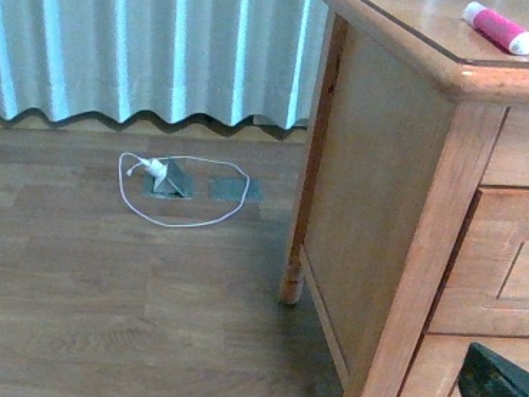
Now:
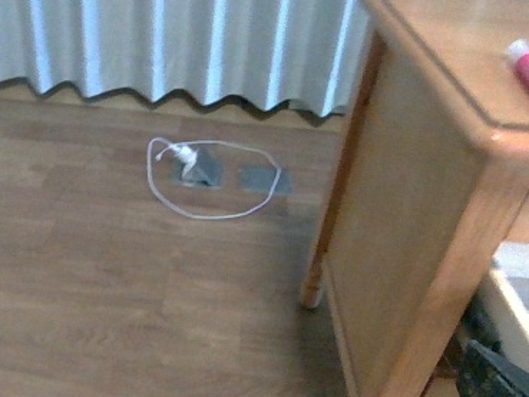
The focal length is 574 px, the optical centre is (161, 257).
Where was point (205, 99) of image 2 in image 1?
[171, 118]
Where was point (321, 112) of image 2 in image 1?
[285, 125]
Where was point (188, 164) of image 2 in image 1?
[159, 177]
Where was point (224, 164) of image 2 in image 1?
[194, 176]
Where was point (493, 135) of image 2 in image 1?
[463, 71]
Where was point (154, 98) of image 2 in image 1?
[120, 119]
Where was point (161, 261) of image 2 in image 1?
[138, 269]
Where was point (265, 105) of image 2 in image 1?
[231, 121]
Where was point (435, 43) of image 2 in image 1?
[395, 11]
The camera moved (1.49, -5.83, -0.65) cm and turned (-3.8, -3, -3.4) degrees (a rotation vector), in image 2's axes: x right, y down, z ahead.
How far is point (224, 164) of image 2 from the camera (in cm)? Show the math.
Same point in image 1: (194, 176)
Lens distortion: small
Without the rotation = (194, 176) rotated by (3.8, 3, 3.4) degrees = (231, 139)
Disparity in y = 139 - 164 = -25 px
Pixels from centre = 139 - 257 = -118 px
Depth = (focal length × move down - pixels from centre × move ahead) / disparity = (574 × (-5.83) - (-118) × (-0.65)) / (-25) = (-3346.42 - 76.7) / (-25) = -3423.12 / (-25) = 136.9 cm
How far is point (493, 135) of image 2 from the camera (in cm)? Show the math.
Same point in image 1: (463, 71)
Lens distortion: small
Without the rotation = (463, 71) rotated by (3.8, 3, 3.4) degrees = (523, 42)
Disparity in y = 42 - 135 = -93 px
Pixels from centre = 42 - 257 = -215 px
Depth = (focal length × move down - pixels from centre × move ahead) / disparity = (574 × (-5.83) - (-215) × (-0.65)) / (-93) = (-3346.42 - 139.75) / (-93) = -3486.17 / (-93) = 37.5 cm
